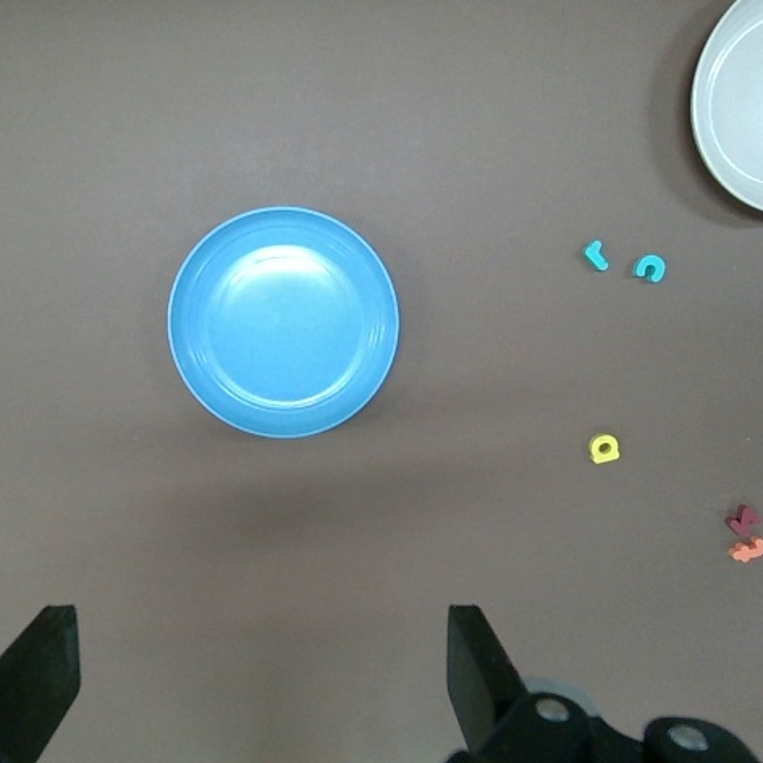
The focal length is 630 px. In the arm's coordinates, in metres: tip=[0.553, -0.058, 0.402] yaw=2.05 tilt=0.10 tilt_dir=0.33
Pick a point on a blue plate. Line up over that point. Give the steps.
Blue plate: pixel (283, 301)
Where the gripper would land: (299, 365)
Gap right in the picture ≈ -0.013 m
Gap up in the picture ≈ 0.058 m
Picture right, in the arm's axes = (cos(yaw), sin(yaw)) = (cos(2.05), sin(2.05)) = (-0.461, 0.887)
Picture up, in the arm's axes = (-sin(yaw), cos(yaw)) = (-0.887, -0.461)
Move = gap right × picture right + gap up × picture up = -0.013 × (-0.461, 0.887) + 0.058 × (-0.887, -0.461) = (-0.045, -0.038) m
New position = tip + move = (0.553, -0.058) + (-0.045, -0.038) = (0.508, -0.096) m
Length of the move = √((-0.045)² + (-0.038)²) = 0.059 m
Already lined up (within 0.02 m)? 0.059 ≥ 0.02, so no
